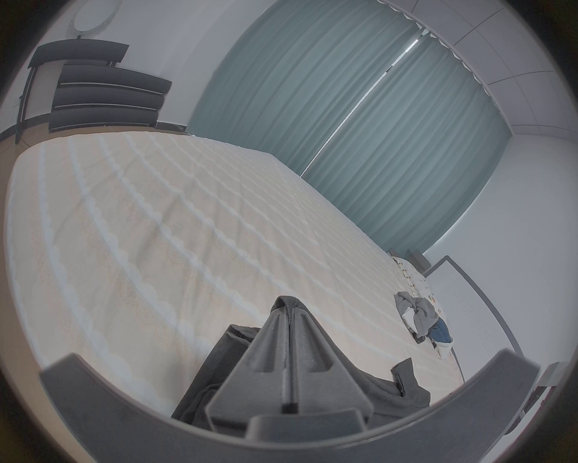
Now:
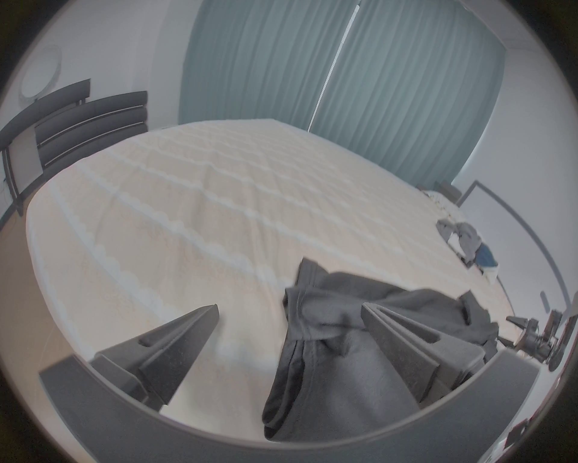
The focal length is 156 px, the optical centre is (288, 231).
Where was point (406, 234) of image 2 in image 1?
[356, 307]
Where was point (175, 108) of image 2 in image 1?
[190, 109]
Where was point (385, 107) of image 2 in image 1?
[377, 172]
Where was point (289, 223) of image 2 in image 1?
[230, 282]
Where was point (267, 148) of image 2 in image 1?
[247, 188]
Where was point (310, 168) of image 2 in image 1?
[281, 221]
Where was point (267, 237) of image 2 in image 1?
[201, 292]
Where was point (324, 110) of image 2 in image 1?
[321, 160]
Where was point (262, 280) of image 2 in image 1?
[181, 335]
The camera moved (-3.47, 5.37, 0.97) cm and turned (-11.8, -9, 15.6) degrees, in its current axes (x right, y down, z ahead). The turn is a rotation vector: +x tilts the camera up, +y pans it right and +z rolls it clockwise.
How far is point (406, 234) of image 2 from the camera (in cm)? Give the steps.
In image 1: (356, 307)
Lens distortion: too large to triangulate
Depth by eye ≈ 34.1 cm
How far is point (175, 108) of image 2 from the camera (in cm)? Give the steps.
In image 1: (190, 109)
Lens distortion: too large to triangulate
Depth by eye ≈ 133.4 cm
